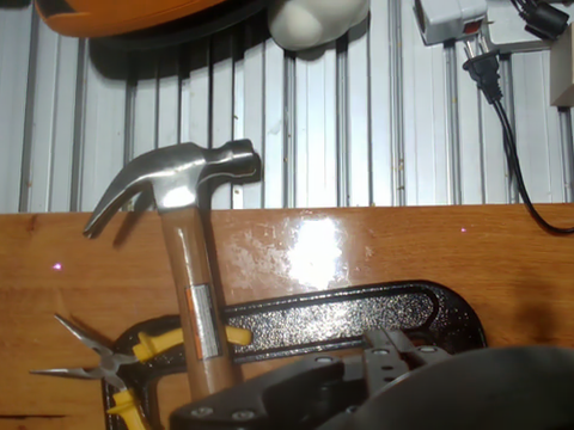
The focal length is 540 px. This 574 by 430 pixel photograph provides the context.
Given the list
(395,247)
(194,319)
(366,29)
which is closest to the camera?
(194,319)

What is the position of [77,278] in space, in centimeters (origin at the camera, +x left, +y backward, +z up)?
(17.4, -45.2, -5.3)

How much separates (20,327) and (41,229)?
0.270 feet

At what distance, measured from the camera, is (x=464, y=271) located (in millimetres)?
426

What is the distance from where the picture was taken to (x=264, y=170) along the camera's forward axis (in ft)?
1.494

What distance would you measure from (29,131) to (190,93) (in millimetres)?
145

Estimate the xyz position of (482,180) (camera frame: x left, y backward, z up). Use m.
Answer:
(-0.158, -0.438, 0.028)

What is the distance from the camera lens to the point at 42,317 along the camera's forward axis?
45.0cm

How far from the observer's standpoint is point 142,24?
0.377m

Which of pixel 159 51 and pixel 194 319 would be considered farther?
pixel 159 51

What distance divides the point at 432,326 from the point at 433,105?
0.181 meters

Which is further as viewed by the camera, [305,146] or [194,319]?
[305,146]

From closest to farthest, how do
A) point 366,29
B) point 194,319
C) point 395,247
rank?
point 194,319
point 395,247
point 366,29

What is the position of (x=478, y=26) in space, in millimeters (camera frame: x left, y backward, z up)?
(-154, -434, 151)

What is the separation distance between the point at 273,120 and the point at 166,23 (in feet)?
0.372

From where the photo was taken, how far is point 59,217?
0.460 m

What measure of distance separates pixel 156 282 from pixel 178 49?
20.3 centimetres

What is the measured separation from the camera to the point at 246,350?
422 millimetres

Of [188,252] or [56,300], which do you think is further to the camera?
[56,300]

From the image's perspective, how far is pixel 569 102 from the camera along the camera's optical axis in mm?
431

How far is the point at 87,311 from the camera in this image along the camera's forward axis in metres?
0.448

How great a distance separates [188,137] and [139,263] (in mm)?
114

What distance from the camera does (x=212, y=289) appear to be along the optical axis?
0.401 metres
